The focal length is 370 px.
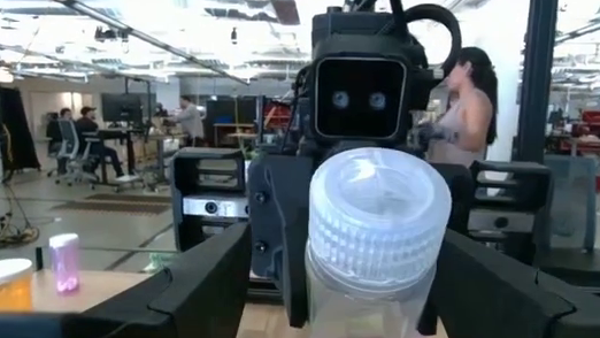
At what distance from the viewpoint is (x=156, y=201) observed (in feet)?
16.085

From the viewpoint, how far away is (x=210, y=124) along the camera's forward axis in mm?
5533

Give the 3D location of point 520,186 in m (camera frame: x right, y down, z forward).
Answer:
(0.100, 0.008, 0.165)

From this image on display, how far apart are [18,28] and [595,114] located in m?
7.401

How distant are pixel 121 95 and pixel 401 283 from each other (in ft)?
19.714

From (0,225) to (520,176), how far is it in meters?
4.715

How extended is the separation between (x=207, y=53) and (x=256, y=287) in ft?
16.559

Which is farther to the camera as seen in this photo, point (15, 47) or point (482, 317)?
point (15, 47)

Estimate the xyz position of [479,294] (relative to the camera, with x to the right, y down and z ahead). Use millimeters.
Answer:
(38, 27, 76)

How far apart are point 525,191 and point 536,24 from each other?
639 mm

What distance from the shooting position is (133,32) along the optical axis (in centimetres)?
516.3

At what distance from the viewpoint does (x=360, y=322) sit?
0.310 ft

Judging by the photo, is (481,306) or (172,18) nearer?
(481,306)

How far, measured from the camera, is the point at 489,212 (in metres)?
0.171

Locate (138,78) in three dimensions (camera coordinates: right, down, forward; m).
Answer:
(-2.315, -1.293, 5.416)

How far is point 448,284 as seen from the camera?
8.9cm

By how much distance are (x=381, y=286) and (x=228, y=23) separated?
5.530 metres

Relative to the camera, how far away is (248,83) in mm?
5402

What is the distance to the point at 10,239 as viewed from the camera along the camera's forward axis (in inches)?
135.28

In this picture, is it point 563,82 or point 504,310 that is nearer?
point 504,310

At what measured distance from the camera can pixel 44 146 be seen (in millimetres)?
5190

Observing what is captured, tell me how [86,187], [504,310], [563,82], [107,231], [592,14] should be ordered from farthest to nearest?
[86,187] > [563,82] > [592,14] > [107,231] > [504,310]

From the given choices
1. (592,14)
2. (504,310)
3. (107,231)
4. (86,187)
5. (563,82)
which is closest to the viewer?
(504,310)
